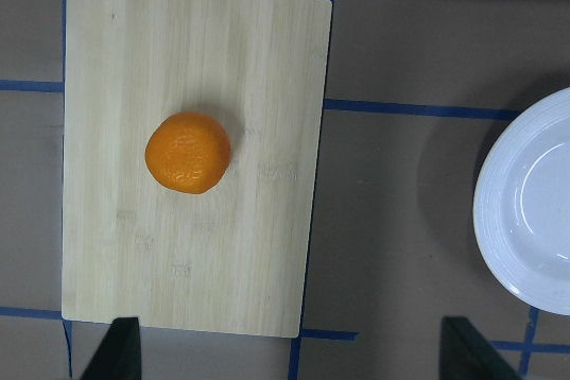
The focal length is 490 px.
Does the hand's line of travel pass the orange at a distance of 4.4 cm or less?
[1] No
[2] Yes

1

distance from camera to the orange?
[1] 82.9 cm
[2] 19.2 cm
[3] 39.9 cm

3

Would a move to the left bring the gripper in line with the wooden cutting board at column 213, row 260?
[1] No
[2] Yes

2

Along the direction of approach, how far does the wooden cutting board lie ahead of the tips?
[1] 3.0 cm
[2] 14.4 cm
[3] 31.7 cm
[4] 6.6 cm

3

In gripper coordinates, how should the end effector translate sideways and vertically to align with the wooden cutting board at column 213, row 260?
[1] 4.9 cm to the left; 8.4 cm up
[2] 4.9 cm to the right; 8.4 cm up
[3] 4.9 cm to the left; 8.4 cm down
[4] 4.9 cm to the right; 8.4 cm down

3

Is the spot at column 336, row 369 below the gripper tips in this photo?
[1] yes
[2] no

1

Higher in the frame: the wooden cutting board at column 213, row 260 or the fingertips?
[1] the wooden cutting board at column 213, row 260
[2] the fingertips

1

